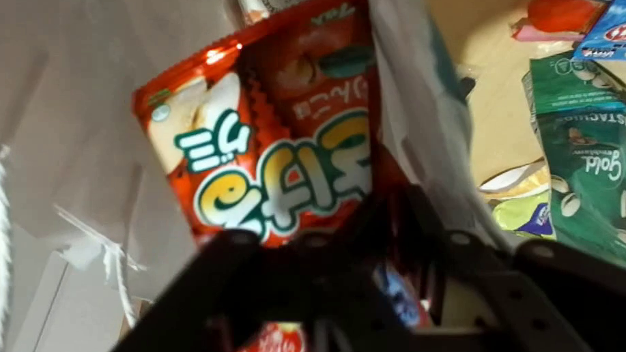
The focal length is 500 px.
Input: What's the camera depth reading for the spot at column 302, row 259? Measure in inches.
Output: Its depth is about 4.8 inches.
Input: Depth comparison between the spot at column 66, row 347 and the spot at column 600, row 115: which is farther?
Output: The spot at column 66, row 347, by depth.
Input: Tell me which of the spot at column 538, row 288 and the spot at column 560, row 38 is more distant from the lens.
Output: Probably the spot at column 560, row 38.
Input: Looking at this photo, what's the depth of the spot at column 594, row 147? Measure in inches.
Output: Maybe 14.8 inches.
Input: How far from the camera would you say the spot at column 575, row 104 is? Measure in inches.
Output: It's about 16.2 inches away.
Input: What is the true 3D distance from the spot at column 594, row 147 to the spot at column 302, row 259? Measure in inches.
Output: roughly 13.2 inches
